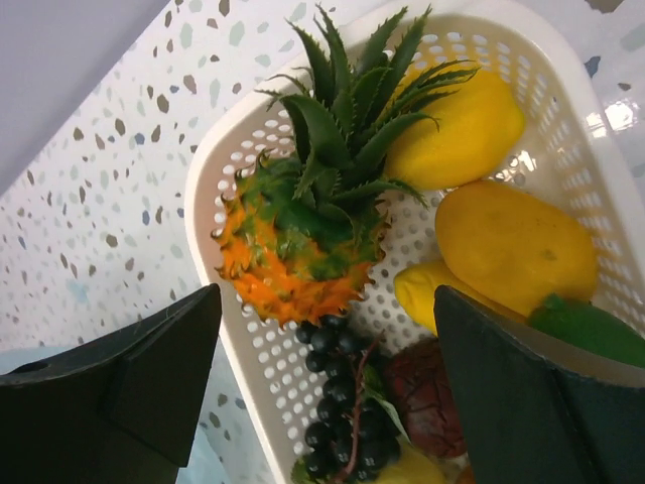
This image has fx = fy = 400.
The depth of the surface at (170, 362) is 10.4 centimetres.
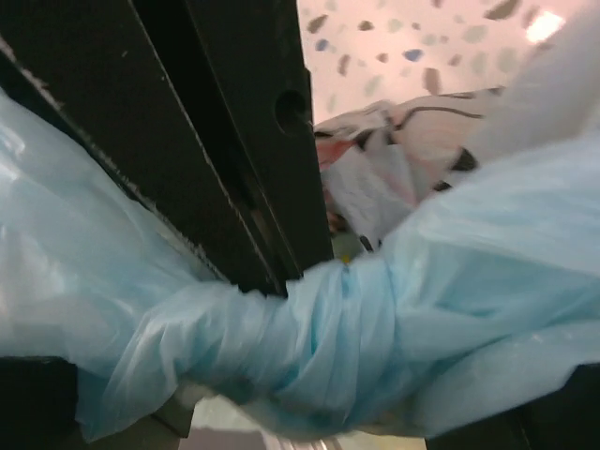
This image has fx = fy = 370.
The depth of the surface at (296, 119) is 8.0 centimetres.
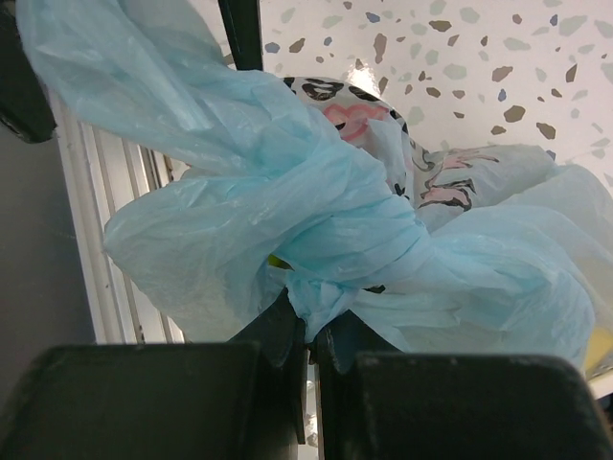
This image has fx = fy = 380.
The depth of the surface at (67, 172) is 39.4 centimetres.
